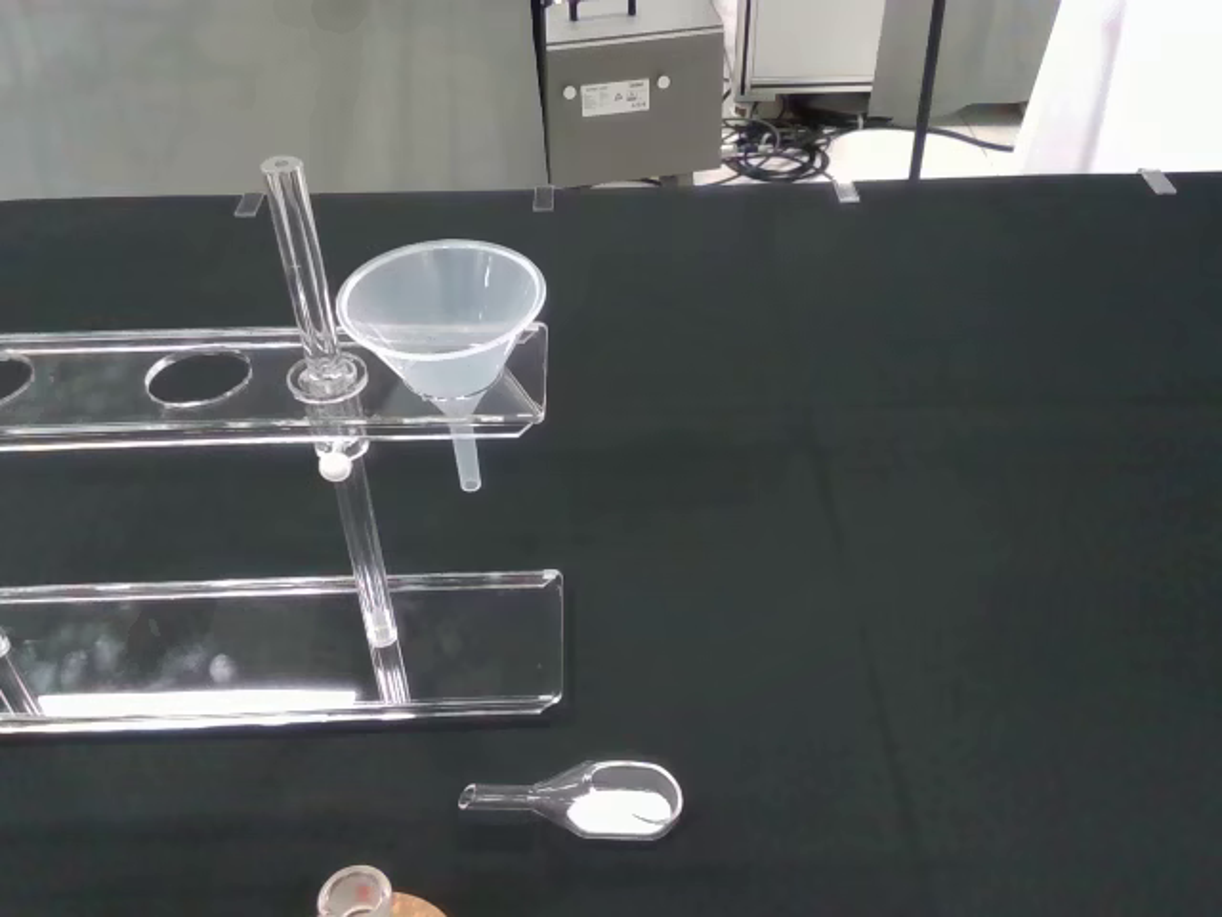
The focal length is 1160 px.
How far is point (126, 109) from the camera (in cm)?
163.0
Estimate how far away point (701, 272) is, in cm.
95.0
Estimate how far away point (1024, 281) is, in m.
0.935
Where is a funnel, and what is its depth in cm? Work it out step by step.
Position in the image: (443, 325)
Opposite edges: (407, 386), (544, 282)
Apparent span = √((544 - 407)² + (386 - 282)²) = 172 px
Real span ≈ 7.4 cm
Depth = focal length · real span / apparent span = 1160 · 7.4 / 172 = 49.9 cm
